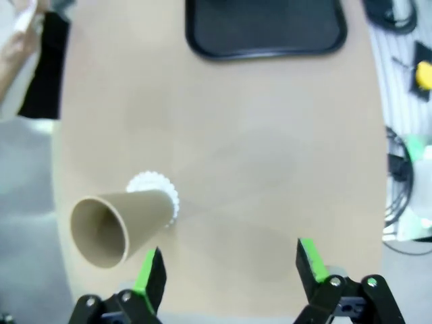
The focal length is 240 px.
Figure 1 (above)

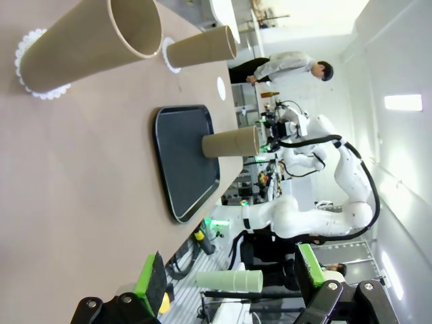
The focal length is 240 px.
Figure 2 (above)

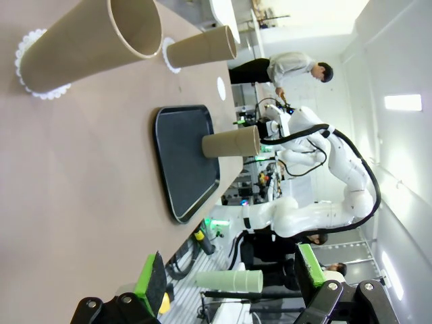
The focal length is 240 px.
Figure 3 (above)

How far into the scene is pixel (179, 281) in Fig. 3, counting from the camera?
783 mm
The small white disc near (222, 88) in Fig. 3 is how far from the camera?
992 mm
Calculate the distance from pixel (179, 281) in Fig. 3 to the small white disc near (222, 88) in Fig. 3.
766 mm
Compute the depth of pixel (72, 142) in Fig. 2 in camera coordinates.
287 mm
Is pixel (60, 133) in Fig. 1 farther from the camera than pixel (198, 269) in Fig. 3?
Nope
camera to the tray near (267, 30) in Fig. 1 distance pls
346 mm
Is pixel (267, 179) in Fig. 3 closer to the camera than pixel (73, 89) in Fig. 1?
Nope
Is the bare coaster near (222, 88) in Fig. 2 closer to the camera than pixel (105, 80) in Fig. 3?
Nope
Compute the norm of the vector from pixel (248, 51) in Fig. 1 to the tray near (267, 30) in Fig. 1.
48 mm
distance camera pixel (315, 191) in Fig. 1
344 mm
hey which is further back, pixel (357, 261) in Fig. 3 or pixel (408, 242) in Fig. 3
Pixel (357, 261) in Fig. 3
